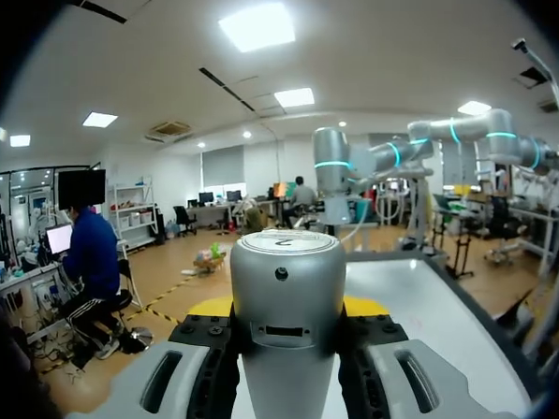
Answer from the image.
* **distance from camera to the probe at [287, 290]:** 6.8 centimetres.
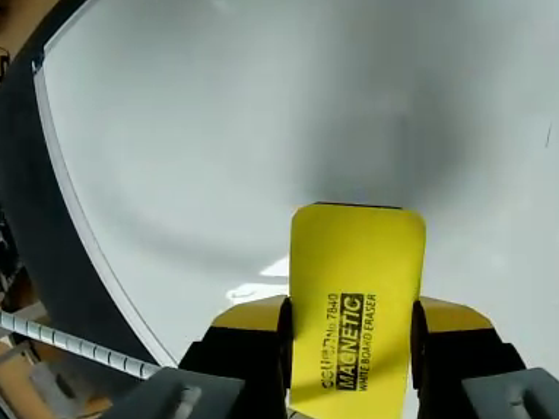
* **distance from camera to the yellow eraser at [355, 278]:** 9.6 centimetres.
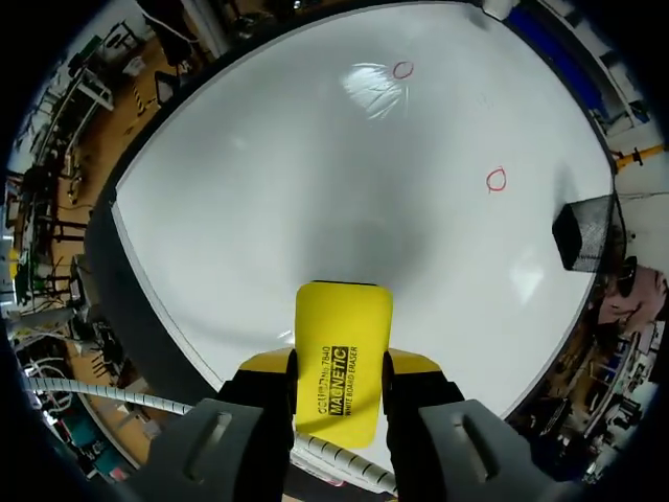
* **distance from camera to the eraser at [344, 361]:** 9.3 centimetres.
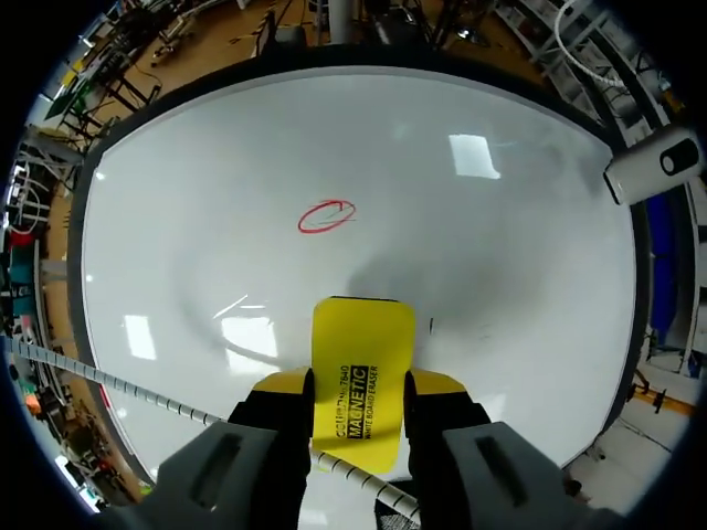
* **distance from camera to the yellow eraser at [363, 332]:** 9.8 centimetres.
